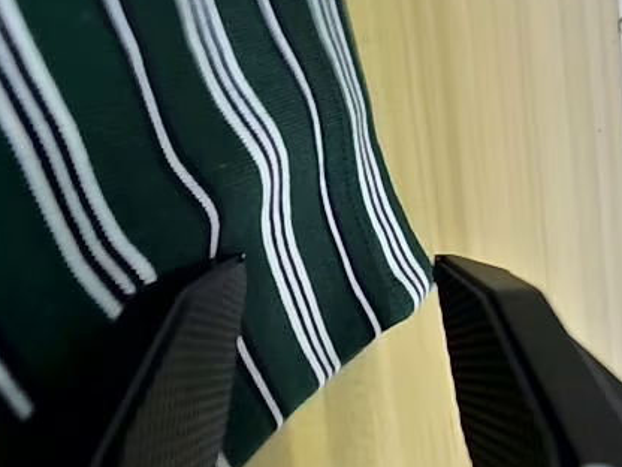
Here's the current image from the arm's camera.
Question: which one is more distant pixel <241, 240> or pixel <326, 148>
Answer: pixel <326, 148>

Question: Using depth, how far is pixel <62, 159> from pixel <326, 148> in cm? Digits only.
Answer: 7.1

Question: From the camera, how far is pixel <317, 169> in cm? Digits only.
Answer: 13.0

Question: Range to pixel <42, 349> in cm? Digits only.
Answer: 7.8

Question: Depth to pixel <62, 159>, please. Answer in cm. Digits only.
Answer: 8.1

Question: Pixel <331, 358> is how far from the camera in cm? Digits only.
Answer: 13.3

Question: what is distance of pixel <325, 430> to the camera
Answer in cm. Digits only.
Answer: 13.1

